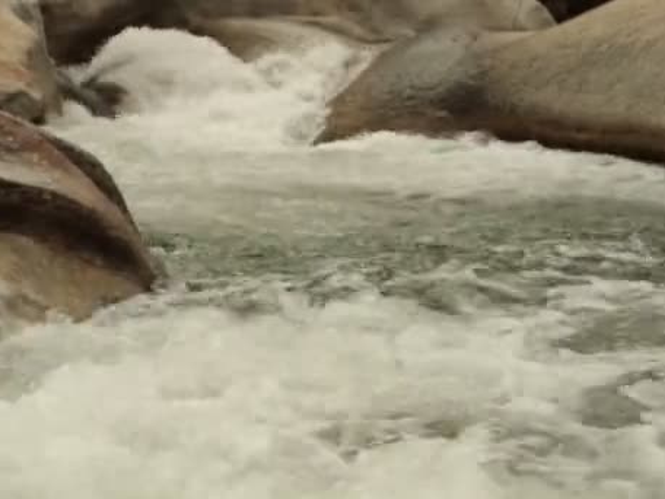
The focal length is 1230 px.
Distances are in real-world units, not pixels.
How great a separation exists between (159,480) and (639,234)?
3016 mm

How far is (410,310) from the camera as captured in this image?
412cm

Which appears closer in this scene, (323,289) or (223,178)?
(323,289)

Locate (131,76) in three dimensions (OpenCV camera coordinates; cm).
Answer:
(-152, -131, 937)

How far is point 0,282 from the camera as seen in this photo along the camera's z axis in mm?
3798

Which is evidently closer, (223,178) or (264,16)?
(223,178)

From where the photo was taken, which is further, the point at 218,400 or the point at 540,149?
the point at 540,149

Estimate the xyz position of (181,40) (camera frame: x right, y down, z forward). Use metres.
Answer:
(-1.21, -1.68, 9.91)

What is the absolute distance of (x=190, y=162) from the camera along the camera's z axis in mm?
6971

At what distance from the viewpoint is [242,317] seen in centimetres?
401

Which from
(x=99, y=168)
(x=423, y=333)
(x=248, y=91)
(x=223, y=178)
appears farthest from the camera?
(x=248, y=91)

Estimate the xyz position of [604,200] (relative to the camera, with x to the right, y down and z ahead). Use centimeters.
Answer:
(131, -24, 589)

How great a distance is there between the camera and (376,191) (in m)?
6.16

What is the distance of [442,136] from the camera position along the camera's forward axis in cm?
763

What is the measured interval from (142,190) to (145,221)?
2.51ft

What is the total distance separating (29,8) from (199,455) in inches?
253

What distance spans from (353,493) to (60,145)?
226 centimetres

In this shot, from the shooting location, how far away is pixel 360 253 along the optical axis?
4866 millimetres

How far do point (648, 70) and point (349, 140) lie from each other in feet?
6.12

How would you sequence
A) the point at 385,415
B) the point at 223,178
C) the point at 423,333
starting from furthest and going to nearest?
1. the point at 223,178
2. the point at 423,333
3. the point at 385,415

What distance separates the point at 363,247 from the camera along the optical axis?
4959 millimetres

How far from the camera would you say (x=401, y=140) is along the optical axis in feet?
24.8

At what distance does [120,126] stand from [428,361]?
5.14 m
